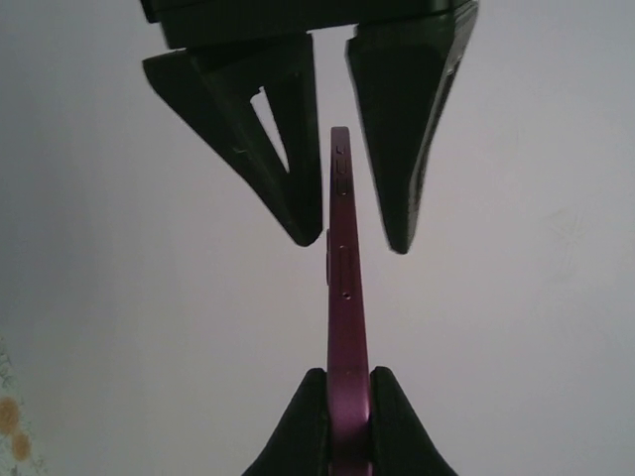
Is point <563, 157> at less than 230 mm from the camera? No
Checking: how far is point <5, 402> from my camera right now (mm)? Around 490 mm.
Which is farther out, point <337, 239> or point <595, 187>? Point <595, 187> is deeper.
